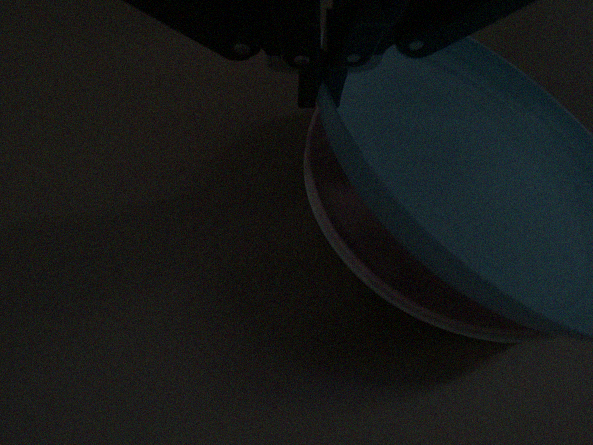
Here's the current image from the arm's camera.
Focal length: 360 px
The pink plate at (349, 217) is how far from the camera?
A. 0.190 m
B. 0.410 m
A. 0.190 m
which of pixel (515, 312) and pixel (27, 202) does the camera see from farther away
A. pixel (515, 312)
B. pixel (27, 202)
B. pixel (27, 202)
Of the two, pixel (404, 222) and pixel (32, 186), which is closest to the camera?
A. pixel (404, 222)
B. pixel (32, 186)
A. pixel (404, 222)
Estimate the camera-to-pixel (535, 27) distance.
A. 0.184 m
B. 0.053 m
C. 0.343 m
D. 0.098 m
C. 0.343 m
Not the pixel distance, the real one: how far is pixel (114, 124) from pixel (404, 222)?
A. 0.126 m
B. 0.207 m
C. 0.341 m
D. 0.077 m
B. 0.207 m
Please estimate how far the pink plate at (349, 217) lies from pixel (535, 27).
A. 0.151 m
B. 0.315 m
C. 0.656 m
B. 0.315 m
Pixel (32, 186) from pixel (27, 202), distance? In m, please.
0.011 m
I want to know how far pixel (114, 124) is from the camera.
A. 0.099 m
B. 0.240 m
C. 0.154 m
B. 0.240 m
